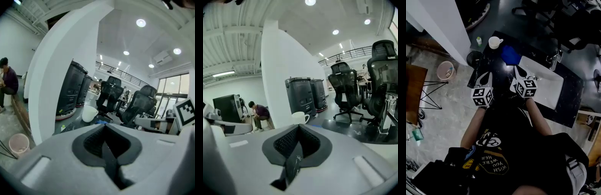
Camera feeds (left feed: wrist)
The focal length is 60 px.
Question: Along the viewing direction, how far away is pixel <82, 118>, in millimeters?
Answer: Close to 333 millimeters.

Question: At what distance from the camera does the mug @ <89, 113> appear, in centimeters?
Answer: Close to 31.6 centimeters.

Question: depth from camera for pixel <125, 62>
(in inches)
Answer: Somewhere near 196.7 inches.

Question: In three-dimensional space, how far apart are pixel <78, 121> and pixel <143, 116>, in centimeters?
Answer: That's roughly 52.5 centimeters.

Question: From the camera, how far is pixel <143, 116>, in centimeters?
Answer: 40.0 centimeters or so.

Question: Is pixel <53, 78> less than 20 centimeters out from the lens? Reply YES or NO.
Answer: NO

